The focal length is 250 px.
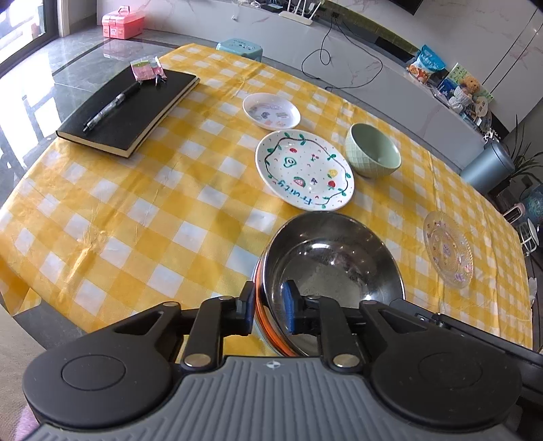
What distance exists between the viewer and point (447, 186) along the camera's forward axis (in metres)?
0.47

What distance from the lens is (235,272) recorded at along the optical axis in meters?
0.25

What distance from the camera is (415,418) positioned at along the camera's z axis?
0.115ft

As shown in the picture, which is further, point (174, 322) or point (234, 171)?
point (234, 171)

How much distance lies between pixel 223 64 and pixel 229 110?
0.17 meters

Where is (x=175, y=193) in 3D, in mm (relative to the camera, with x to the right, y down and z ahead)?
(-111, -38, 275)

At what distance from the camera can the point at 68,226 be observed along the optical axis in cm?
21.5

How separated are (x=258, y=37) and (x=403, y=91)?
0.93 m

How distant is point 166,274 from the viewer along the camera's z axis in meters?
0.23

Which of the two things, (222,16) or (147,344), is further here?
(222,16)

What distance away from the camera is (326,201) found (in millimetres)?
324

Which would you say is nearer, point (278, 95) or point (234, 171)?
point (234, 171)

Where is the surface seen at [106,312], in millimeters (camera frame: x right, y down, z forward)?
(-158, 82, 193)

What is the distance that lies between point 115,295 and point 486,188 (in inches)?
75.50

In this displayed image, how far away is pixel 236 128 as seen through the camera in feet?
1.16

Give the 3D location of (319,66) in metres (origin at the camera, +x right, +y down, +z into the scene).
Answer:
(0.280, -0.953, 1.271)

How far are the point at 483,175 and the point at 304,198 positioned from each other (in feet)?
5.36

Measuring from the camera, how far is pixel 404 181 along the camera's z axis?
41.8 cm

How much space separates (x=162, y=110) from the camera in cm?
30.4

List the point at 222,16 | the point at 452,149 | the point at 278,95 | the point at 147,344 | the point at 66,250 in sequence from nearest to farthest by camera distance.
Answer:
the point at 147,344 < the point at 66,250 < the point at 278,95 < the point at 222,16 < the point at 452,149

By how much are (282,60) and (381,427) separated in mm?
1644

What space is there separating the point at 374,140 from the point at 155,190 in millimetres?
342

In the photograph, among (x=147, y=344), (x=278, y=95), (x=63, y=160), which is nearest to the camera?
(x=147, y=344)
